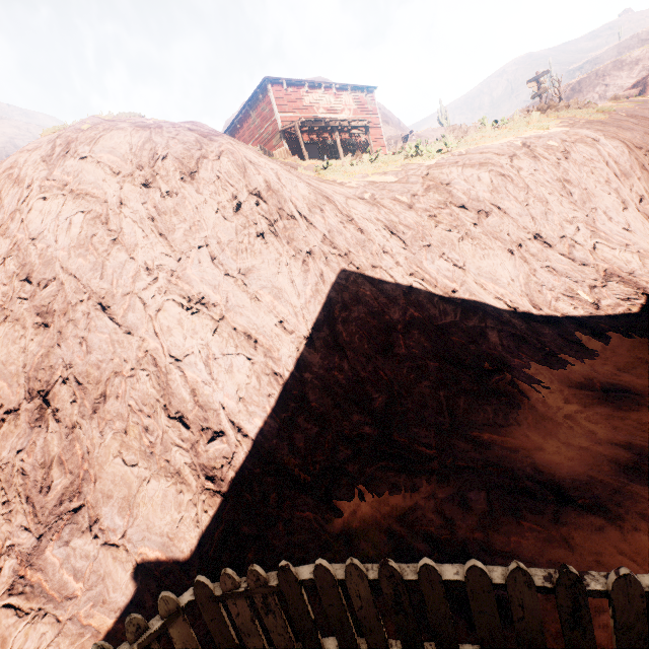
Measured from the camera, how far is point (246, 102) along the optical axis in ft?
74.1

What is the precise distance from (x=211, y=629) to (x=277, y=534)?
1256 mm

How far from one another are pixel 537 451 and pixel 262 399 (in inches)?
143

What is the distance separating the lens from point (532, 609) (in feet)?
6.34

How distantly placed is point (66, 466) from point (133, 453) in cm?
82

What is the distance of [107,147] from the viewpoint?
6.63m

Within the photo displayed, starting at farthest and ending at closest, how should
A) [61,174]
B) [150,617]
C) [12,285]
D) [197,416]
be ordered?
1. [61,174]
2. [12,285]
3. [197,416]
4. [150,617]

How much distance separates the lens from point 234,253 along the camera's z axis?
5730mm

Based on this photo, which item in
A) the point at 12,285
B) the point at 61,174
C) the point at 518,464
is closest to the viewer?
the point at 518,464

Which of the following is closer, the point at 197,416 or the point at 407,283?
the point at 197,416

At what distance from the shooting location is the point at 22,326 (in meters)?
5.20

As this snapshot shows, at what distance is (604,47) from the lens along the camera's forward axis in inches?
3044

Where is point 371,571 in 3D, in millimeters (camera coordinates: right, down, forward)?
(330, 1727, 2270)

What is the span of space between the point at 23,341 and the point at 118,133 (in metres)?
4.68

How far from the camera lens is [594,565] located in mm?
2693

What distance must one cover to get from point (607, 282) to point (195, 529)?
26.9 feet

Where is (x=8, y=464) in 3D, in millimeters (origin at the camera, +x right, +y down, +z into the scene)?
(-4091, 1819, 4203)

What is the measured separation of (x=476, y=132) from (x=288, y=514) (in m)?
13.4

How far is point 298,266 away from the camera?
5.85 metres

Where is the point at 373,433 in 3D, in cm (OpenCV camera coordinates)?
(68, 150, 446)

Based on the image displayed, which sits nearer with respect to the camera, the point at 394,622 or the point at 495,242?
the point at 394,622

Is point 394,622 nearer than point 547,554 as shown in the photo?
Yes

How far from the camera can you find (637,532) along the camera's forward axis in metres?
2.82
